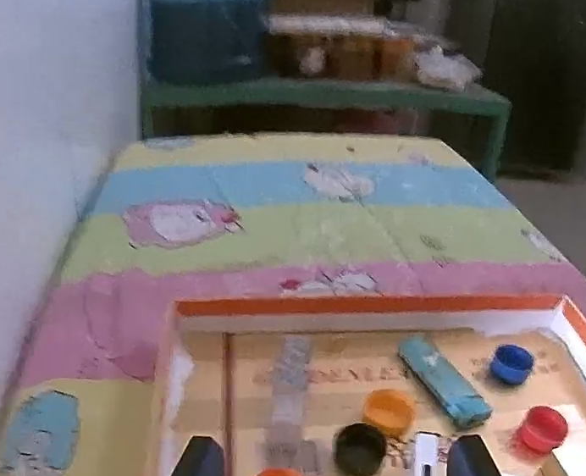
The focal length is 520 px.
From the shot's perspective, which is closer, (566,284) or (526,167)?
(566,284)

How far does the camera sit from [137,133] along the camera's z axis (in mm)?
971

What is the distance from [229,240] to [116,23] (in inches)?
18.95

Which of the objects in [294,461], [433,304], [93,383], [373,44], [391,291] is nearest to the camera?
[294,461]

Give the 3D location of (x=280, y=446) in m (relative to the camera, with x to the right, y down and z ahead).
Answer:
(-0.008, 0.116, 0.276)

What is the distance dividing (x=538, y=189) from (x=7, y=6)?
2177 millimetres

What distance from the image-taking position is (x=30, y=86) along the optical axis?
404 mm

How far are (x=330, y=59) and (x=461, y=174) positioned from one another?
0.54m

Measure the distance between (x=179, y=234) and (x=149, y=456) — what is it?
0.951 feet

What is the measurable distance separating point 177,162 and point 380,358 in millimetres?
428

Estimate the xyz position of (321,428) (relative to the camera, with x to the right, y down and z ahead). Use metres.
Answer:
(0.016, 0.110, 0.289)

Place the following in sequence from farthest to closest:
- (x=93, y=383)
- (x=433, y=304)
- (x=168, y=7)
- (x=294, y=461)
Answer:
(x=168, y=7) → (x=433, y=304) → (x=93, y=383) → (x=294, y=461)

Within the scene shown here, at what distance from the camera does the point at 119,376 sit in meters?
0.32

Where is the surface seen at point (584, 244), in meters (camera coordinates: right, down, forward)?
(1.046, -0.004, 1.675)

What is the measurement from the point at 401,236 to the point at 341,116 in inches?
52.26

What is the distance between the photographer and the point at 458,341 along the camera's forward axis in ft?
1.21

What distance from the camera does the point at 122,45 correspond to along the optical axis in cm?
79.5

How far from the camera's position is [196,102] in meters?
1.04

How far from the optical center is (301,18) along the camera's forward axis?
42.77 inches

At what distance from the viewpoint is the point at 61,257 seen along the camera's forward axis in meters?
0.48

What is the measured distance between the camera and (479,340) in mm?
369

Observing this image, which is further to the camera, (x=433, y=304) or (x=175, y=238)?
(x=175, y=238)

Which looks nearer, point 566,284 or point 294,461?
point 294,461
